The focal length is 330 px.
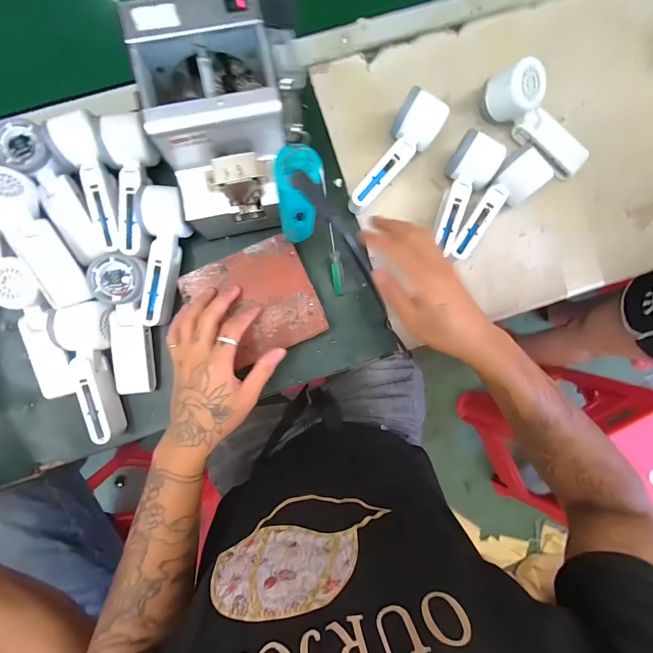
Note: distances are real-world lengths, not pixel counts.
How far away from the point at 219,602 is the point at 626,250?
2.074 ft

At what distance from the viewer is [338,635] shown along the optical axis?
203 mm

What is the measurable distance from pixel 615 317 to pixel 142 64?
0.871 m

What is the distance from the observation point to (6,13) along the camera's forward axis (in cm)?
118.6

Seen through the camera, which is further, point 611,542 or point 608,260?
point 608,260

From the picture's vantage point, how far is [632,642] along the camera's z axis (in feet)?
0.689

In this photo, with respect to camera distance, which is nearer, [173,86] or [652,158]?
[173,86]

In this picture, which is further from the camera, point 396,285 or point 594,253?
point 594,253

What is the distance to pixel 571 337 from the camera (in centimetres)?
80.9

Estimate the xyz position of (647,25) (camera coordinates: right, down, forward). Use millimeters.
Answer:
(459, -430, 474)

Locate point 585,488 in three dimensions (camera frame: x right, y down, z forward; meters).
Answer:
(0.262, 0.164, 0.336)

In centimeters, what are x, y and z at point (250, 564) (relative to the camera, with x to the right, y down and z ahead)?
(-6.2, 19.4, 26.8)

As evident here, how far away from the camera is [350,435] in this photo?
1.830 ft

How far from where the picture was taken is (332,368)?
438 mm

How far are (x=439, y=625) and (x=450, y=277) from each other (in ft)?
0.895

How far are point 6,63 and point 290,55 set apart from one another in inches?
61.46

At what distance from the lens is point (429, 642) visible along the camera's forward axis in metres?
0.194

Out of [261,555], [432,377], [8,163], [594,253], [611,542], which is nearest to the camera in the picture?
[261,555]

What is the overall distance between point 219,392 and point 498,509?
48.11 inches

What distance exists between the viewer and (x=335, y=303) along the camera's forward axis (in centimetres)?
43.7

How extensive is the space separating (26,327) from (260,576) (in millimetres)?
382

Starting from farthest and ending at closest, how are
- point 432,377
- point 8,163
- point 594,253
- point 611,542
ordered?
point 432,377 > point 594,253 > point 8,163 > point 611,542

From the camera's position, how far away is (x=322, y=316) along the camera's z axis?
40.1 centimetres
